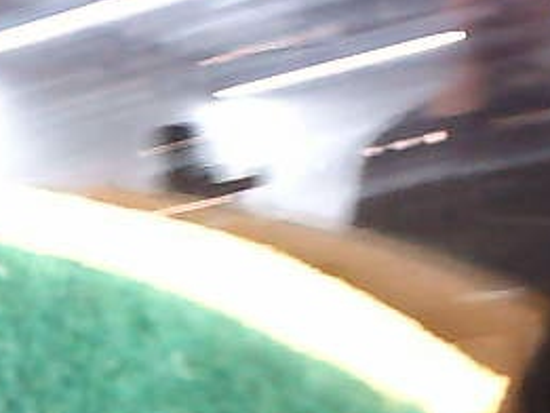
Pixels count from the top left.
The depth of the surface at [83, 317] is 9.8 cm.
The z-distance from the camera to the surface at [270, 346] is 9.3 cm.
The distance between the lens and the surface at [28, 361] is 9.8 cm.
The camera is separated from the surface at [329, 405] by 9.1 cm.
The distance from the surface at [329, 405] to the surface at [83, 317] is 2.7 cm.
The surface at [371, 380] sits 9.3 cm from the camera.
The distance from the camera to the surface at [76, 268] is 10.0 cm.
